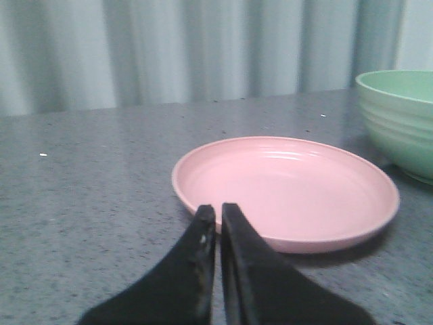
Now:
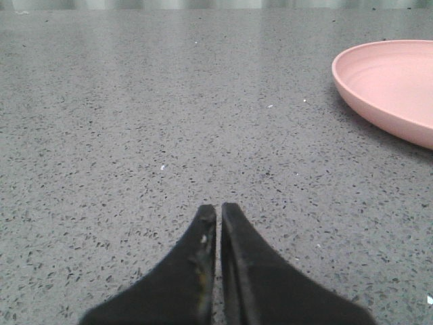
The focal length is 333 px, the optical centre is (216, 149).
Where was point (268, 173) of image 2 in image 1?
hidden
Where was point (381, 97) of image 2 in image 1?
[220, 195]
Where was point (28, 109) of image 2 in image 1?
out of view
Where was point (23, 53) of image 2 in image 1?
out of view
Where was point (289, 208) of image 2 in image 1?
out of view
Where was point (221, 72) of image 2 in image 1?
[68, 188]
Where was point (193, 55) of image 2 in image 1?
[38, 171]
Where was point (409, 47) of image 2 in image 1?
[238, 144]
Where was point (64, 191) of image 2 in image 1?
out of view
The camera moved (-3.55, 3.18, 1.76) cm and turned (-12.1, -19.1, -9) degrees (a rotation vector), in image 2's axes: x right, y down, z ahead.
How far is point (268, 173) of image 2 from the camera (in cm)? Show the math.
Same point in image 1: hidden, so can't triangulate
Depth ≈ 21.7 cm
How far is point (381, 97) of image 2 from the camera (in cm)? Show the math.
Same point in image 1: (220, 195)
Lens distortion: small
Corrected for the turn = (220, 195) rotated by (12.1, 19.1, 9) degrees = (333, 134)
Disparity in x = 333 - 381 = -48 px
Pixels from centre = 333 - 216 = 117 px
Depth = (focal length · move right - pixels from centre · move ahead) / disparity = (333 · (-3.55) - 117 · 1.76) / (-48) = (-1182.15 - 205.92) / (-48) = -1388.07 / (-48) = 28.9 cm
